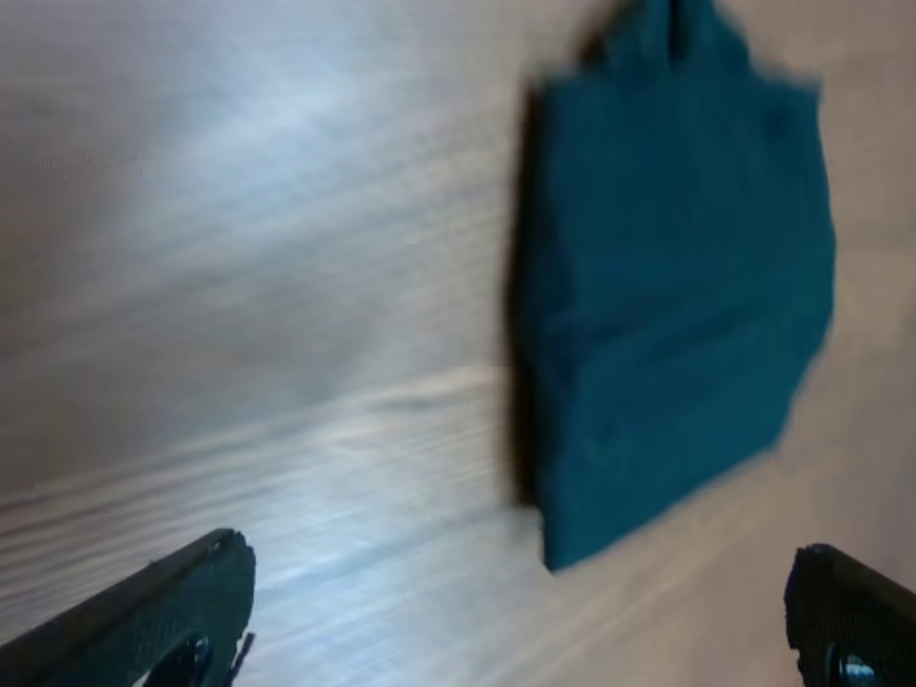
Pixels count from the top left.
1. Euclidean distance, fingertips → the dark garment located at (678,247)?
About 20.6 centimeters
